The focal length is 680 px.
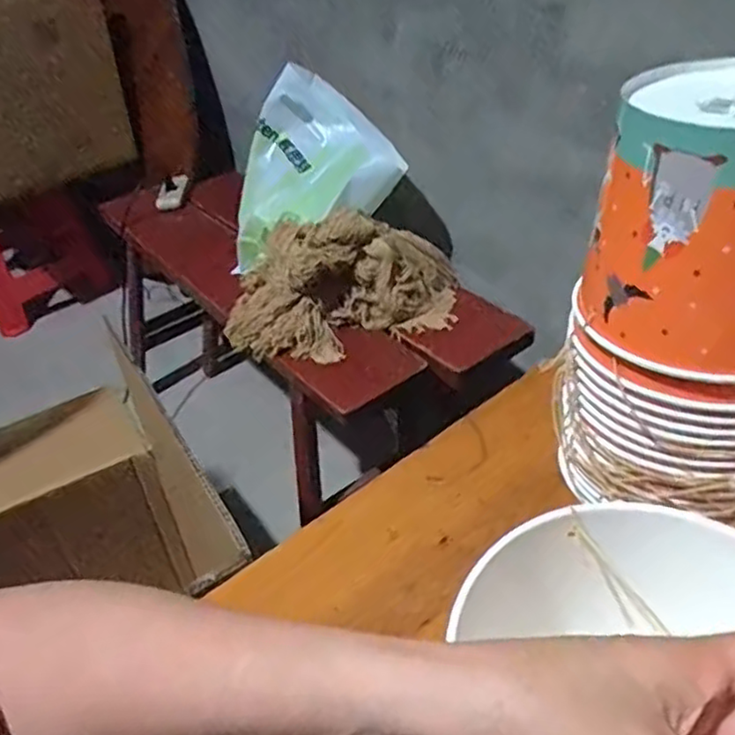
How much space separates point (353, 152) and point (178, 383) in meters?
0.90

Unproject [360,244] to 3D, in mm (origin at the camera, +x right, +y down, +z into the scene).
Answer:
(-11, -184, 1016)

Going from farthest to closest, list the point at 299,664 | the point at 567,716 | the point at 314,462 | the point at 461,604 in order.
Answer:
the point at 314,462, the point at 461,604, the point at 299,664, the point at 567,716

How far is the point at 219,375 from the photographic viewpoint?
1827 millimetres

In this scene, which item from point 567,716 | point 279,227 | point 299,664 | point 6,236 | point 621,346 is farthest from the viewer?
point 6,236

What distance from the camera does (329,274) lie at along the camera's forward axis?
1.01 meters

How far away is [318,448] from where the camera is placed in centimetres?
111.9

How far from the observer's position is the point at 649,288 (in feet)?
1.22

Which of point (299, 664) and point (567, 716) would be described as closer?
point (567, 716)

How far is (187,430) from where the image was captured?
185.2 cm

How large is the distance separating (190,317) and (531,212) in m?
0.90

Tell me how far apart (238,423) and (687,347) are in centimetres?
159.5

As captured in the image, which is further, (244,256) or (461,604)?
(244,256)

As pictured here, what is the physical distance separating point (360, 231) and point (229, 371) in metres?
0.91

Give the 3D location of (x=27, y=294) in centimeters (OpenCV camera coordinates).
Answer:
(-109.2, -23.5, 221.5)

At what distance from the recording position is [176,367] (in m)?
1.79

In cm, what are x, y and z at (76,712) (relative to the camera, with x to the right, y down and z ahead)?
(-11.2, 13.3, 26.6)

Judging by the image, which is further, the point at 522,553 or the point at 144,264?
the point at 144,264

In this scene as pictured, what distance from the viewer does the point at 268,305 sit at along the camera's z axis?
1033 mm

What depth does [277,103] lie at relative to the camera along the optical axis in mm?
1236

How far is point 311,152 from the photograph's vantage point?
1.21 m

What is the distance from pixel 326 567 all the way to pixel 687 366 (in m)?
0.28

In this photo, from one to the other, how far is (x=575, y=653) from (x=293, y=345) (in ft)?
2.75
